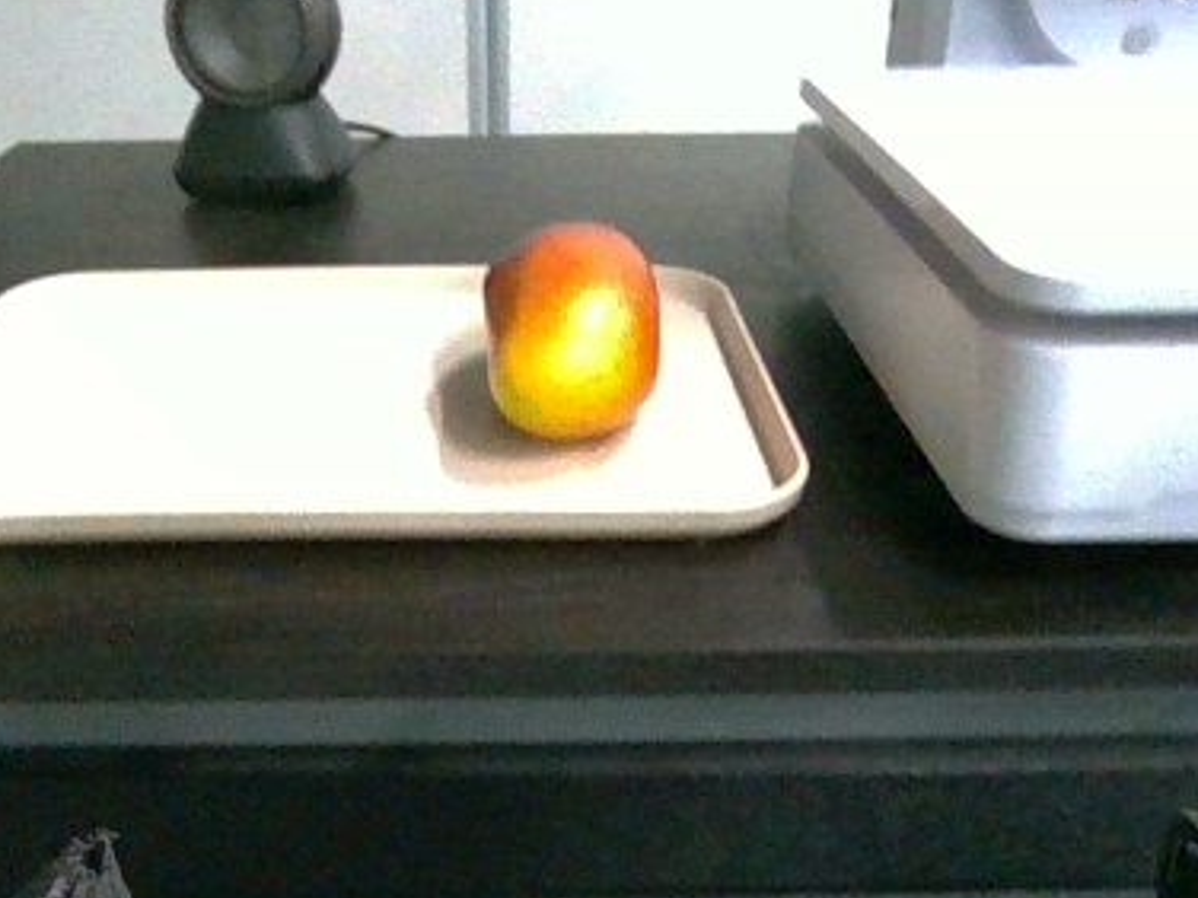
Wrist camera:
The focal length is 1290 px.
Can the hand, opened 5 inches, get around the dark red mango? Yes.
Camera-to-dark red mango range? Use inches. About 15.8 inches.
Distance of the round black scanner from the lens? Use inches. About 26.8 inches.
